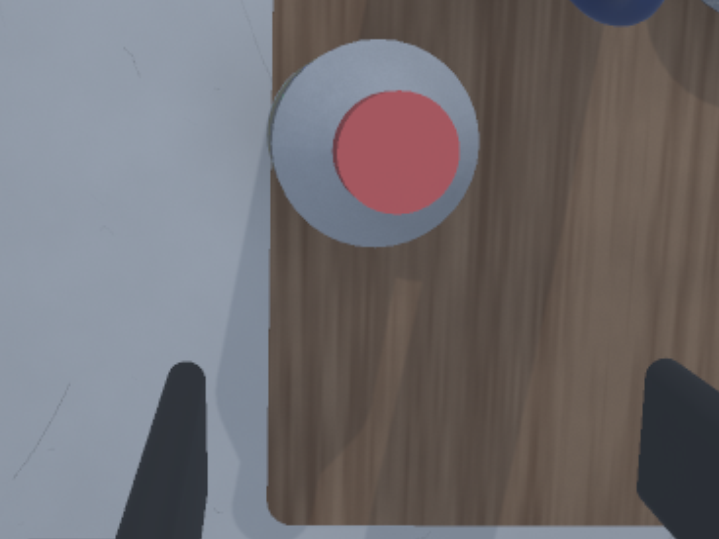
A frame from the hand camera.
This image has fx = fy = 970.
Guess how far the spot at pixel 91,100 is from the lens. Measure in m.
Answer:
around 0.35 metres
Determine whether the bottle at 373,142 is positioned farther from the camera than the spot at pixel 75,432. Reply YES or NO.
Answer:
NO
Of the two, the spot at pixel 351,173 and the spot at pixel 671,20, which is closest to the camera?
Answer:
the spot at pixel 351,173
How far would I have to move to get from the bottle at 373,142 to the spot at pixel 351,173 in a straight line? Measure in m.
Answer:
around 0.01 metres
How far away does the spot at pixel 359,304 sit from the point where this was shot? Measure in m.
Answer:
around 0.38 metres
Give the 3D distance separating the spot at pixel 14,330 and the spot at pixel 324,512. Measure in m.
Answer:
around 0.14 metres
